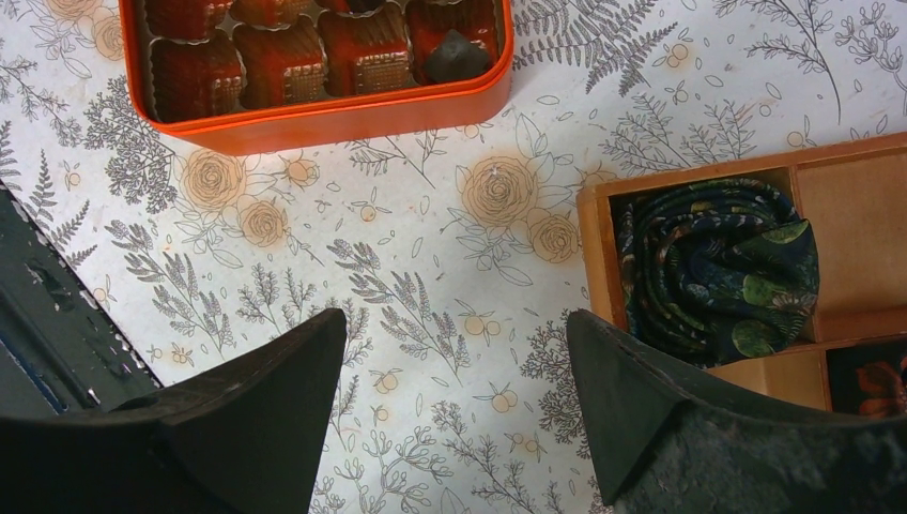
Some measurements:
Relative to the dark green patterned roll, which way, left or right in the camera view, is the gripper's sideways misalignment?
left

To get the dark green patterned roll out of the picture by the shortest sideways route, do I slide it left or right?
right

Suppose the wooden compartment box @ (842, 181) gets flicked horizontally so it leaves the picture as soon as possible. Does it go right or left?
right

